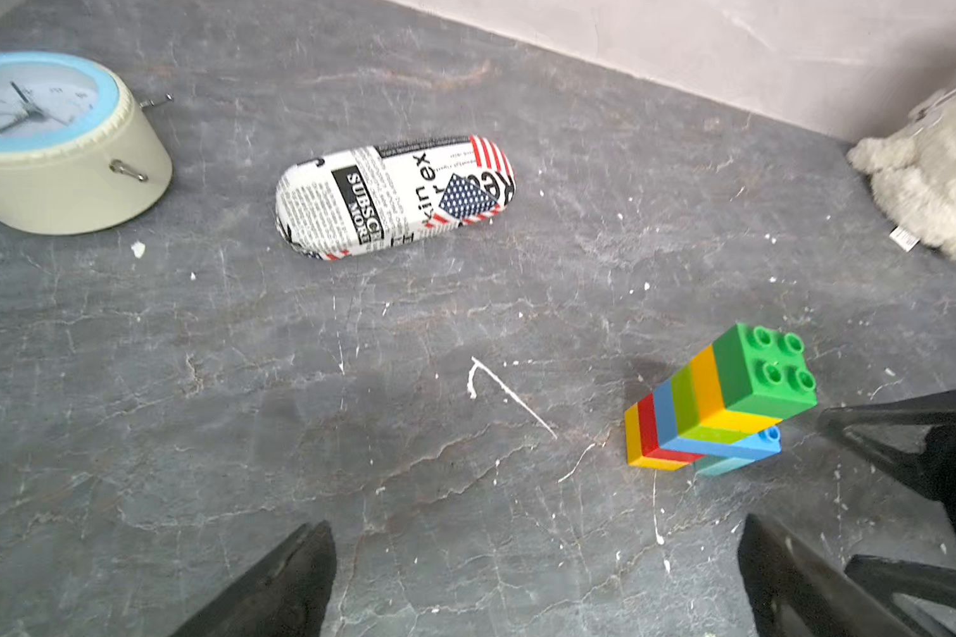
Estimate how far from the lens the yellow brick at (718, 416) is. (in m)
0.193 meters
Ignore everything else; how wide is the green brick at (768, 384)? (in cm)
3.6 centimeters
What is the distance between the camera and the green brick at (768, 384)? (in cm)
17.4 centimeters
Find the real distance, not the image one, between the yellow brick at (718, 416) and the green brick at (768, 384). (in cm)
2.8 centimeters
